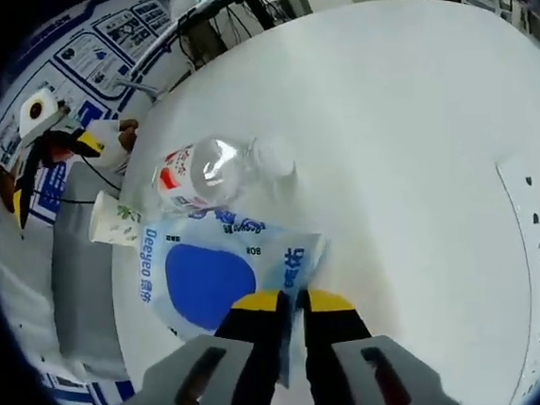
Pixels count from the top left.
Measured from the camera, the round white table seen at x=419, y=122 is 4.8 inches away.
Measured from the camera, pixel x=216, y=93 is 11.2 inches away.
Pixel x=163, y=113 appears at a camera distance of 15.0 inches.
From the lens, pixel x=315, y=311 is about 3.3 inches away.
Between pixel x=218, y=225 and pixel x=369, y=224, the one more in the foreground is pixel x=369, y=224.
